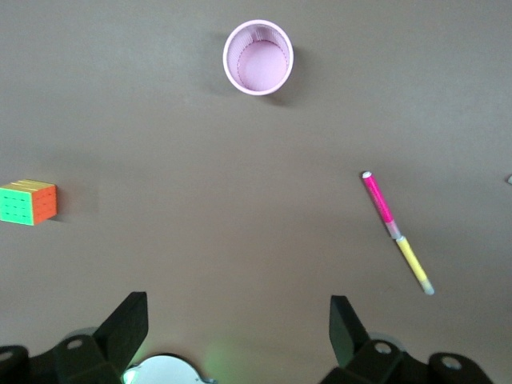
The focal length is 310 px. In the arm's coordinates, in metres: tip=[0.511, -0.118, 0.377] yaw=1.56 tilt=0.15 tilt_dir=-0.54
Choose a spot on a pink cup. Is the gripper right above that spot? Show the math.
Pink cup: pixel (258, 51)
Spot straight below the gripper: (269, 183)
Offset right in the image ≈ -0.012 m
Offset up in the image ≈ 0.209 m
Image right, in the arm's axes = (cos(yaw), sin(yaw)) = (cos(1.56), sin(1.56)) = (0.011, 1.000)
Image up, in the arm's axes = (-sin(yaw), cos(yaw)) = (-1.000, 0.011)
Move = offset right × image right + offset up × image up = -0.012 × (0.011, 1.000) + 0.209 × (-1.000, 0.011) = (-0.209, -0.010) m
Target = tip + move = (0.511, -0.118) + (-0.209, -0.010) = (0.302, -0.128) m
Distance to move = √((-0.209)² + (-0.010)²) = 0.209 m
Lined up (within 0.02 m)? 0.209 ≥ 0.02, so no
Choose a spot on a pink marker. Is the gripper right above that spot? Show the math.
Pink marker: pixel (370, 183)
Spot straight below the gripper: (269, 183)
Offset right in the image ≈ 0.169 m
Offset up in the image ≈ 0.001 m
Image right, in the arm's axes = (cos(yaw), sin(yaw)) = (cos(1.56), sin(1.56)) = (0.011, 1.000)
Image up, in the arm's axes = (-sin(yaw), cos(yaw)) = (-1.000, 0.011)
Move = offset right × image right + offset up × image up = 0.169 × (0.011, 1.000) + 0.001 × (-1.000, 0.011) = (0.001, 0.169) m
Target = tip + move = (0.511, -0.118) + (0.001, 0.169) = (0.512, 0.051) m
Distance to move = √(0.001² + 0.169²) = 0.169 m
Lined up (within 0.02 m)? 0.169 ≥ 0.02, so no
